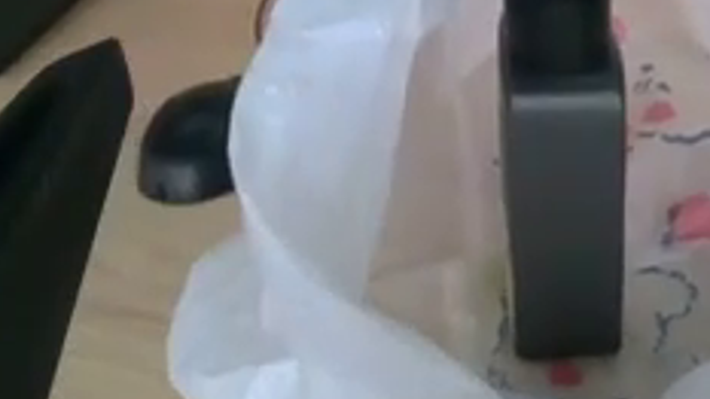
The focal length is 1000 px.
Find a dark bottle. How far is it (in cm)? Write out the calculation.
Pixel: (565, 172)
Edges: (501, 138), (626, 138)
Apparent size = 626 - 501 = 125 px
Physical size ~ 3.5 cm
Depth = focal length * physical size / apparent size = 1000 * 3.5 / 125 = 28.0 cm
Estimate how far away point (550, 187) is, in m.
0.29
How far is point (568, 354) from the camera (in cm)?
31.9
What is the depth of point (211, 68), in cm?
56.2
